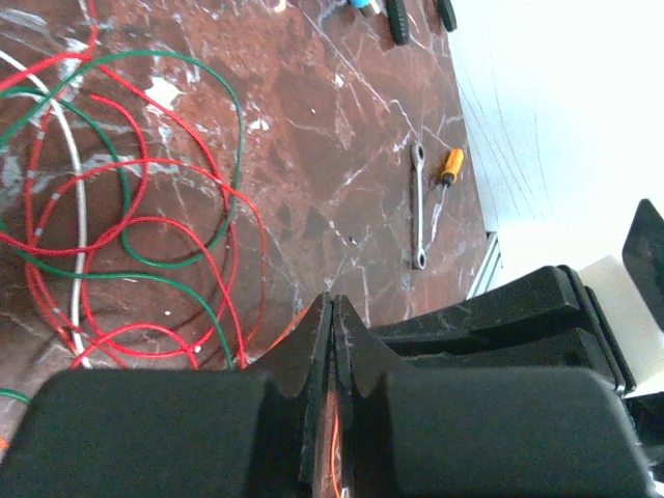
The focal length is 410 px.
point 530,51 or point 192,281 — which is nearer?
point 192,281

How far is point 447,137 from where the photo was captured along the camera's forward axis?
1.790ft

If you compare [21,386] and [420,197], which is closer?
[21,386]

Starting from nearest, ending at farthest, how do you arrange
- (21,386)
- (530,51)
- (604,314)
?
(21,386), (604,314), (530,51)

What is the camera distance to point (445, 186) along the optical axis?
1.628 feet

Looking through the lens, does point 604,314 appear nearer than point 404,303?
Yes

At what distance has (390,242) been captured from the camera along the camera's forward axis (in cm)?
38.0

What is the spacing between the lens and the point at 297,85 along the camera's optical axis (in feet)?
0.914

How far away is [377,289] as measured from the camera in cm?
35.2

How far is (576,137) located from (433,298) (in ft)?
1.188

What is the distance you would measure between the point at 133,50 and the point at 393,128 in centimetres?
27.2

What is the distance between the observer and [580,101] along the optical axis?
1.872 feet

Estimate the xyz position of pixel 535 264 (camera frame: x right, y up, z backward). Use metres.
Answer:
(0.380, -0.025, -0.759)

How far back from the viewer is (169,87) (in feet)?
0.638

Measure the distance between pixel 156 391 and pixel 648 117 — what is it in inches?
27.90

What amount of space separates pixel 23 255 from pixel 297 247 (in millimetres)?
152

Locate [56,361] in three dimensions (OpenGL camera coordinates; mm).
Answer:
(-101, -41, -147)

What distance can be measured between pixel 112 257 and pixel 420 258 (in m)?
0.315

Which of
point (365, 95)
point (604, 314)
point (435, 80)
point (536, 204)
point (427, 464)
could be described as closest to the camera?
point (427, 464)

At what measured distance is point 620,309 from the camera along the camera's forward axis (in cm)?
17.4

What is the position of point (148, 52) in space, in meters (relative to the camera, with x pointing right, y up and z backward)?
(-0.086, 0.092, -0.186)

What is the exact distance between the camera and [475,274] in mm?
612
